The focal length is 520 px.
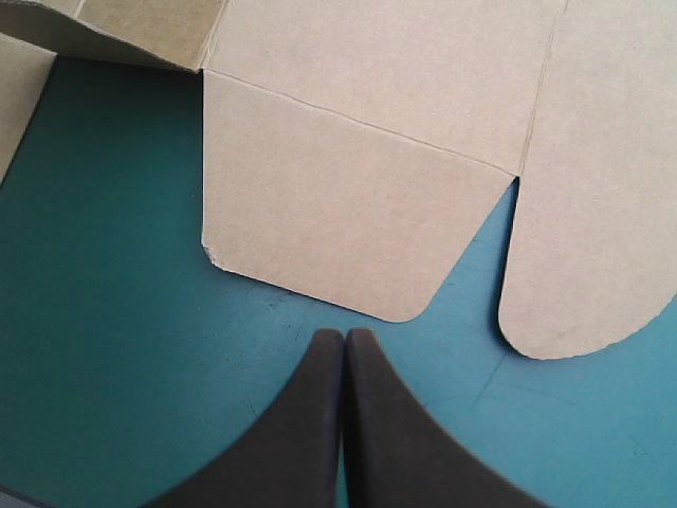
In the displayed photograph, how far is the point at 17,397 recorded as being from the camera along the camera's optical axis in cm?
26.8

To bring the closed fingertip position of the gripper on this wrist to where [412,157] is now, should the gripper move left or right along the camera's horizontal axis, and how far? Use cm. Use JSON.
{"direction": "right", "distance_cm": 3.9}

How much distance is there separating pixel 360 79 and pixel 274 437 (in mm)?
246

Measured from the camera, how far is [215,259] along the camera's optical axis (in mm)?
281

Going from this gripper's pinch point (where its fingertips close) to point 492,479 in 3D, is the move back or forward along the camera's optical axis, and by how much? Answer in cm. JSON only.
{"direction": "back", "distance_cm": 5.7}

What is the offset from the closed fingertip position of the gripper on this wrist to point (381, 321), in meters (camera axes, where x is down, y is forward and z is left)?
(0.017, 0.158, -0.022)

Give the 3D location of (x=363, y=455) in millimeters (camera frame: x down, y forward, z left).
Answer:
(31, 73, -4)

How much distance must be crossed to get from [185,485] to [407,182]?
234mm

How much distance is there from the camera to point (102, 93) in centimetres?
30.4

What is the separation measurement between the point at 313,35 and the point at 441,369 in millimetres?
197

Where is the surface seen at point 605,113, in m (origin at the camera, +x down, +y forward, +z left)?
(-0.067, 0.304, -0.154)

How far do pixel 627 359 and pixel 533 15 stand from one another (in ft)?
0.670

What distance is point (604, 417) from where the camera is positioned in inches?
10.67

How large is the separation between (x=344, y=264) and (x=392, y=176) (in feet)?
0.178

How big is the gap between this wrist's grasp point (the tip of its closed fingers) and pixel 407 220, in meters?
0.167

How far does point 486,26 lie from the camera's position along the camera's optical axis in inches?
12.29

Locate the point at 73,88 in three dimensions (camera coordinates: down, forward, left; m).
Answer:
(-0.081, 0.304, 0.152)

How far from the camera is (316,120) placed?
0.932 feet

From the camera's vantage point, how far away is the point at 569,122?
30.2 centimetres

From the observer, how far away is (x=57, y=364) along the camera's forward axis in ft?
0.892

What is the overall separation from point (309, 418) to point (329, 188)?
0.206m

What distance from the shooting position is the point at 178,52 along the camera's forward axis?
0.271 meters
